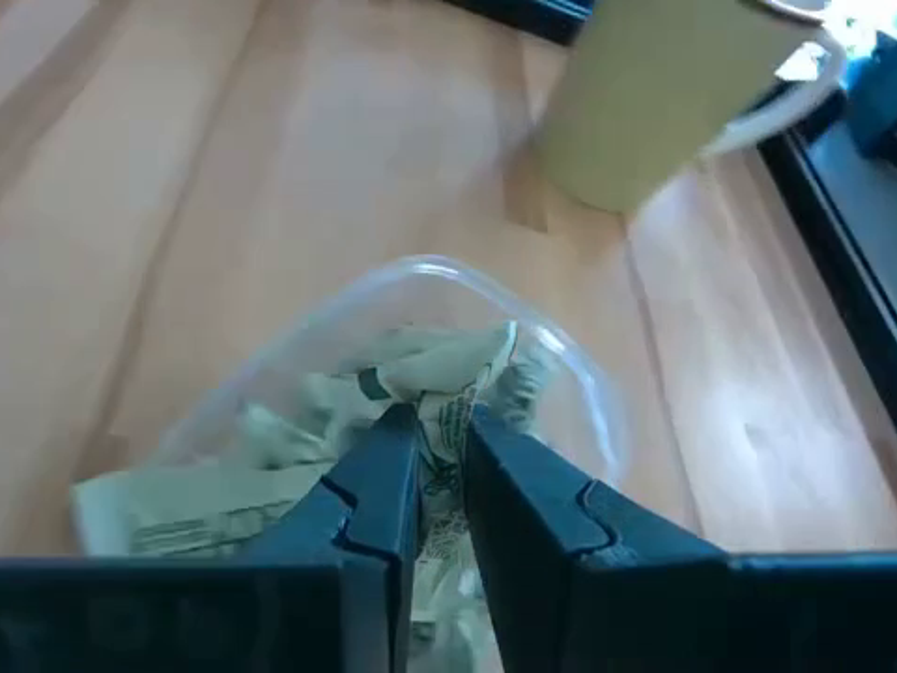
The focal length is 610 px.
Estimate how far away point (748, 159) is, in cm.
41.7
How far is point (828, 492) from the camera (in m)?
0.26
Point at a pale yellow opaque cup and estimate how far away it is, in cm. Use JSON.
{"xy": [673, 62], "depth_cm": 25.8}
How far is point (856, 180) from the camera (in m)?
2.48
